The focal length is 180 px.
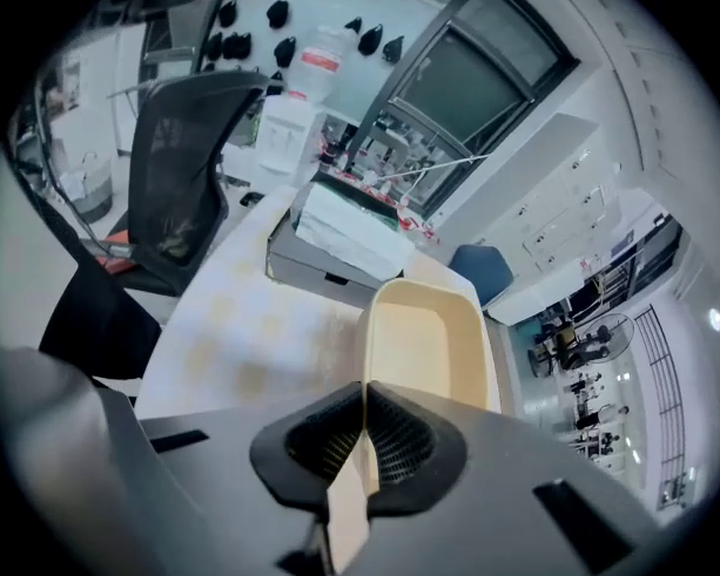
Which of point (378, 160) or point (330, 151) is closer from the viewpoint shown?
point (330, 151)

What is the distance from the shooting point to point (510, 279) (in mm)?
980

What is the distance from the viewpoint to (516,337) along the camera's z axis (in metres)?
2.186

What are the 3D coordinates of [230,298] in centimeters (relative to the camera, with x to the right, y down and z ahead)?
(-20.4, 1.5, 24.6)

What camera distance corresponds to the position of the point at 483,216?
46.30 inches

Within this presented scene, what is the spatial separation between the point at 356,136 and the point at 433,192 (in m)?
1.051

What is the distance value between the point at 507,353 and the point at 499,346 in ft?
0.738

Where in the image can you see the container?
[428,343]

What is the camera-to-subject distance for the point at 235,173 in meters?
1.275

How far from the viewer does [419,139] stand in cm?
132.4

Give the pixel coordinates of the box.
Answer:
[309,264]

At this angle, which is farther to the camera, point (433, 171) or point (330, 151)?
point (433, 171)

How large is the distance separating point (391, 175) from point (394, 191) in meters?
0.174

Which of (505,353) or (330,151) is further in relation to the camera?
(505,353)

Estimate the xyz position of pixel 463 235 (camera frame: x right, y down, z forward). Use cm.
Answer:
(86.3, -44.8, 133.7)

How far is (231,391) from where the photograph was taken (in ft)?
0.609

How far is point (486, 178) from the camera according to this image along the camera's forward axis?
1236 millimetres

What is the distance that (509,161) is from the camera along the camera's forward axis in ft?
3.377

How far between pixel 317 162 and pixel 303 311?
154.6 centimetres
